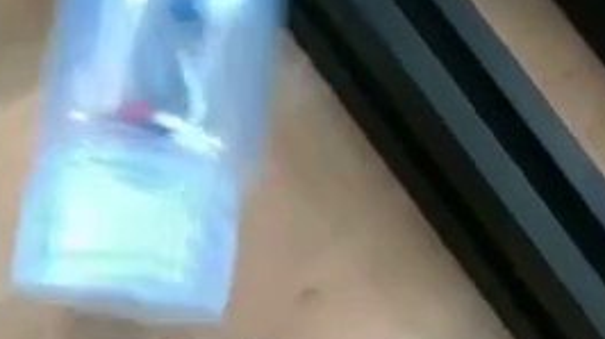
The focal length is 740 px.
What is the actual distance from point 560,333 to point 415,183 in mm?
36

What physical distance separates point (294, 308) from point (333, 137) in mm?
34

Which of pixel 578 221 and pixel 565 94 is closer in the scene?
pixel 578 221

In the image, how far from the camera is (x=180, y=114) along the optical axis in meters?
0.102

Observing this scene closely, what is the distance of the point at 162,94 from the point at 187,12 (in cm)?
1.3

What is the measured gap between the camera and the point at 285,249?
0.441 feet

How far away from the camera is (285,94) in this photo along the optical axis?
5.67 inches

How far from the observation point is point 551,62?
167 millimetres

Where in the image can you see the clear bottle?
[148,96]

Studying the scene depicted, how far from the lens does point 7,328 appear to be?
115 mm

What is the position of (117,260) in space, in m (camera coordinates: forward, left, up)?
(0.094, 0.024, -0.012)

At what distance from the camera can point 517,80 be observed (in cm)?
13.7

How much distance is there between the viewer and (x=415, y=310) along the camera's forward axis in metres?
0.139

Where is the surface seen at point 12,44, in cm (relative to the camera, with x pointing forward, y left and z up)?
(12.9, 5.2, 2.3)

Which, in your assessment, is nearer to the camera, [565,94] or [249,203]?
[249,203]

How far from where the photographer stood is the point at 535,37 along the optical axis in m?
0.167
